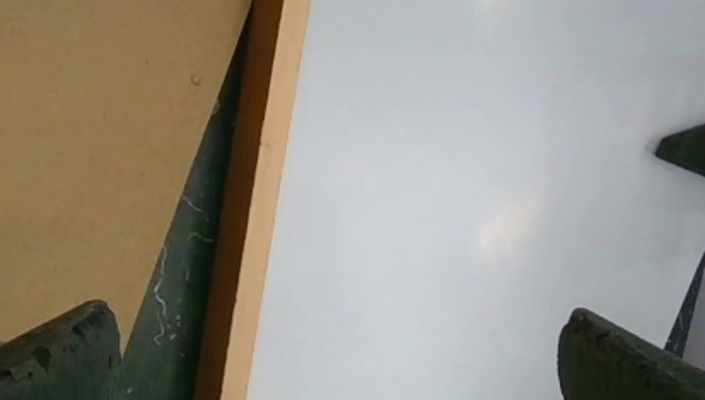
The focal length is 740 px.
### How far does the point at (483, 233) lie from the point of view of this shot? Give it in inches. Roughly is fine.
17 in.

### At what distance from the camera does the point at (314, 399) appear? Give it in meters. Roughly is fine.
0.39 m.

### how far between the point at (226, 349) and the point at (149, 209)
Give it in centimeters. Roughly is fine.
7 cm.

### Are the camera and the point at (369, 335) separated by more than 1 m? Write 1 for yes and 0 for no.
0

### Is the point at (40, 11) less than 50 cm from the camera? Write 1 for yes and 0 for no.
1

